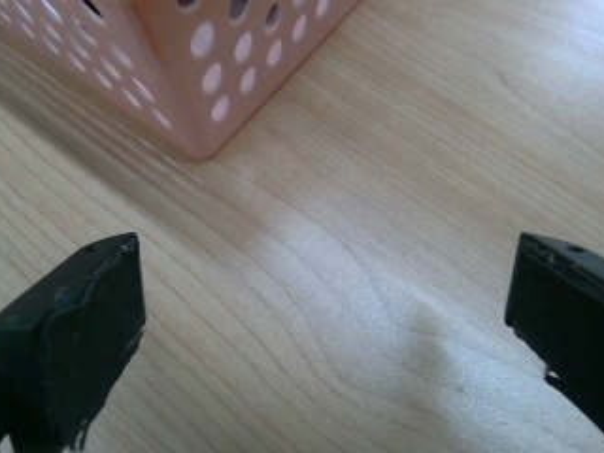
Which is farther from the spot the photo was taken from, the spot at (153, 76) or the spot at (350, 274)?
the spot at (350, 274)
Range to the spot at (508, 419) (mm)?
128 mm
Tell me if the spot at (561, 395) is beyond 270 mm from the camera.
nope
Range to the spot at (523, 406) (mm)?
129 mm
Which of the spot at (406, 404) and the spot at (116, 202) is at the greater distance from the camera?
the spot at (116, 202)
What distance is there between the spot at (523, 406) and the spot at (406, 404) (mm)?
36 mm
